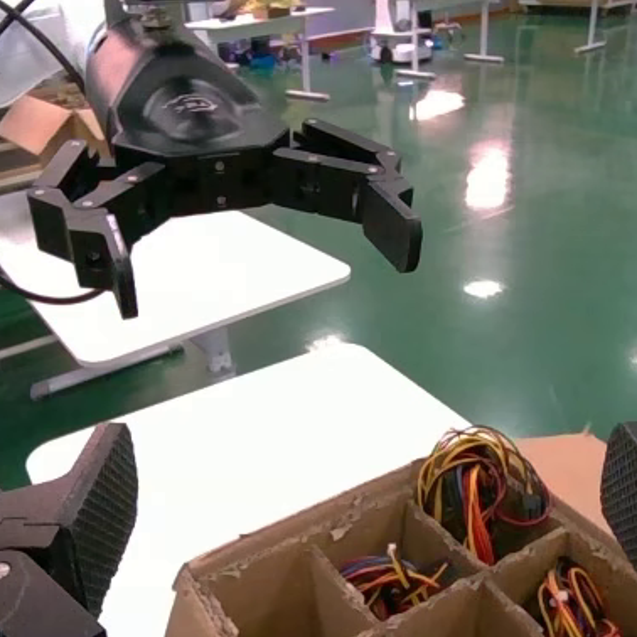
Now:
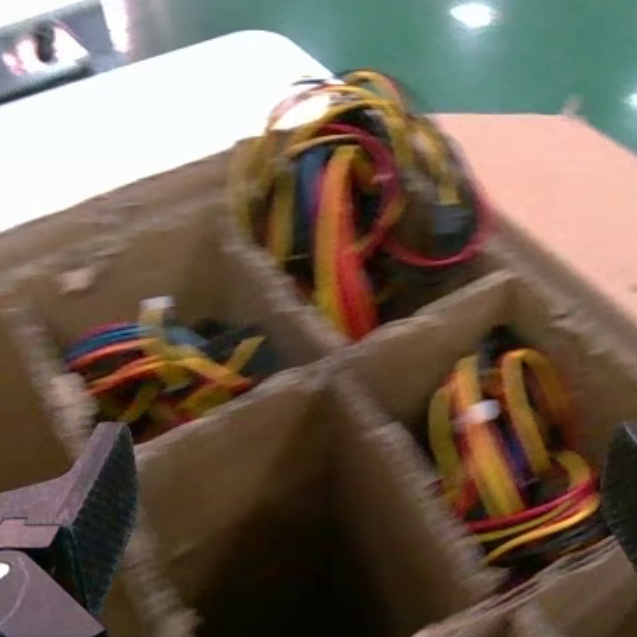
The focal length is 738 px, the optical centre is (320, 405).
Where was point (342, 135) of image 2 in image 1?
[472, 459]
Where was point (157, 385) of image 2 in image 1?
[398, 587]
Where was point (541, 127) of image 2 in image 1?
[572, 442]
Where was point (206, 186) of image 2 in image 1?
[400, 484]
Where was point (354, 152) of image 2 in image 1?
[478, 466]
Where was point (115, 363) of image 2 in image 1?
[372, 576]
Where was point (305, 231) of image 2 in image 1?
[456, 507]
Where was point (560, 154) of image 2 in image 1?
[583, 460]
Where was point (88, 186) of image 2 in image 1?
[239, 461]
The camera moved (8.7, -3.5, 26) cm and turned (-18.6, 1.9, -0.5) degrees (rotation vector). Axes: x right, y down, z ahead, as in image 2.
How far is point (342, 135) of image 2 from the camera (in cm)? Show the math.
Same point in image 1: (472, 459)
Lens distortion: small
Corrected for the turn = (472, 459) rotated by (18.6, -1.9, 0.5) degrees = (451, 217)
Disparity in x = 451 − 342 = 109 px
Pixels from centre = 451 − 320 = 131 px
Depth = (focal length × move right − pixels from centre × move ahead) ÷ disparity = (738 × 8.7 − 131 × 26) ÷ 109 = (6420.6 − 3406) ÷ 109 = 3014.6 ÷ 109 = 27.7 cm
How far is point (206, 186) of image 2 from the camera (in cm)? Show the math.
Same point in image 1: (400, 484)
Lens distortion: small
Corrected for the turn = (400, 484) rotated by (18.6, -1.9, 0.5) degrees = (377, 242)
Disparity in x = 377 − 206 = 171 px
Pixels from centre = 377 − 320 = 57 px
Depth = (focal length × move right − pixels from centre × move ahead) ÷ disparity = (738 × 8.7 − 57 × 26) ÷ 171 = (6420.6 − 1482) ÷ 171 = 4938.6 ÷ 171 = 28.9 cm
